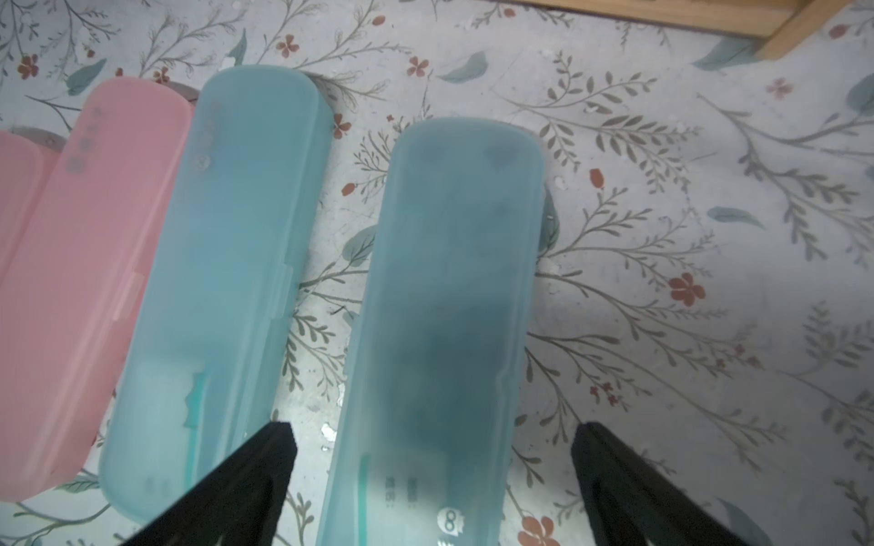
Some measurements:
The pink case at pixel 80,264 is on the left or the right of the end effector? left
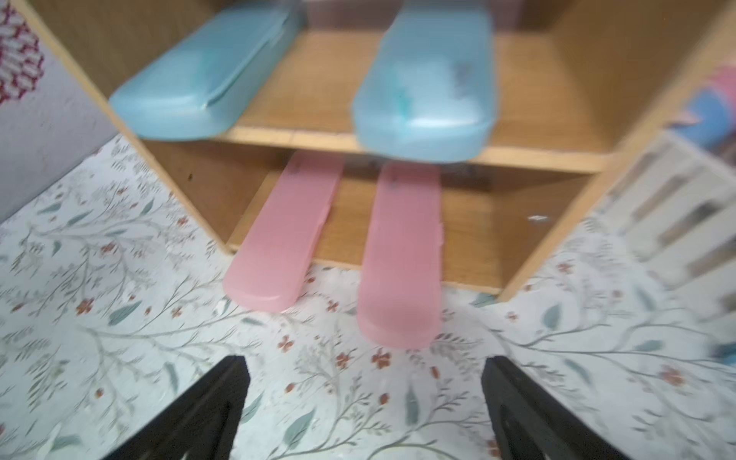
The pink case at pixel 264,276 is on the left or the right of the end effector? left
